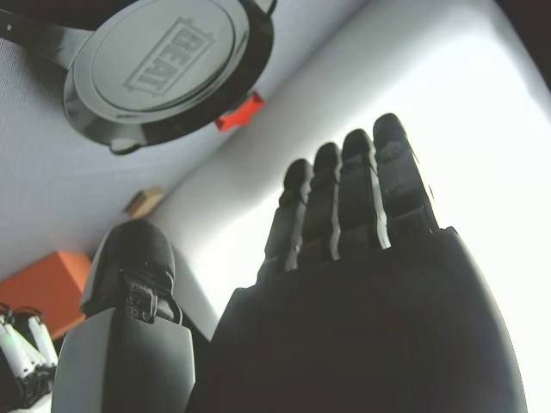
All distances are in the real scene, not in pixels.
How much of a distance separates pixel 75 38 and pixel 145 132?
0.128 metres

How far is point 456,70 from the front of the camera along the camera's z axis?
33.5cm

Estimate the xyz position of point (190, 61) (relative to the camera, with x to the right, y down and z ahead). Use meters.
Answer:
(-0.082, -0.126, 0.224)

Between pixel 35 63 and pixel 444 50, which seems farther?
pixel 444 50

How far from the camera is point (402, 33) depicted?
0.327 metres

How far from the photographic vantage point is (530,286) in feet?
1.390

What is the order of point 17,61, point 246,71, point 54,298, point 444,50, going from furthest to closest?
point 54,298 → point 444,50 → point 246,71 → point 17,61

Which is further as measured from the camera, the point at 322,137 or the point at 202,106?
the point at 322,137

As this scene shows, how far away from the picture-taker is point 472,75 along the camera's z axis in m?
0.334

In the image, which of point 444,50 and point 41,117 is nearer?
point 41,117

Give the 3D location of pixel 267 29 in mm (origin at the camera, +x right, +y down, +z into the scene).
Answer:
(-20, -143, 212)

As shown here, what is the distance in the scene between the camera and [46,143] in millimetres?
211

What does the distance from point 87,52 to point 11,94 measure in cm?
4.9

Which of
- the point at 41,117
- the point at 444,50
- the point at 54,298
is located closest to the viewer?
the point at 41,117

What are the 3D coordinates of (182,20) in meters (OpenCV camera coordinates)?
(-0.073, -0.130, 0.183)

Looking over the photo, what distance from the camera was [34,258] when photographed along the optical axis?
0.399 m

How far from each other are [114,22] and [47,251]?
389 mm

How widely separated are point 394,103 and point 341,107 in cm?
6.8

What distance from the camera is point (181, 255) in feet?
1.878

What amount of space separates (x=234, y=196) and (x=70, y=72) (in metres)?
0.338

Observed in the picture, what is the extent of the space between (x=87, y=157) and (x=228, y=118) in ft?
0.472

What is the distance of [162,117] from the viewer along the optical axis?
263 mm

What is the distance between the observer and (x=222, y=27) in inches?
8.29
